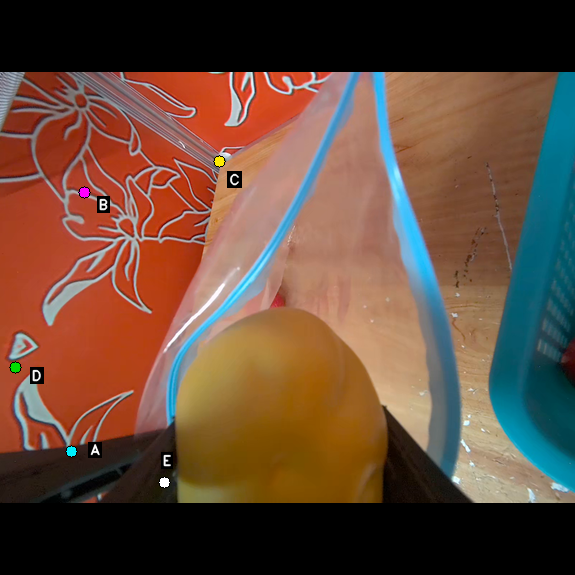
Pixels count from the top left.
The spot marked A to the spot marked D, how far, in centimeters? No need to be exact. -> 49cm
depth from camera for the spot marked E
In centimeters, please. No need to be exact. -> 7cm
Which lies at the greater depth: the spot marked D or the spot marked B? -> the spot marked B
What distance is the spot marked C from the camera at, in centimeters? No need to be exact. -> 65cm
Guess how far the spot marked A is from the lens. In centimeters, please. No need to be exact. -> 9cm
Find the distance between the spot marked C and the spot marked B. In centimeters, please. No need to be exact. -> 32cm
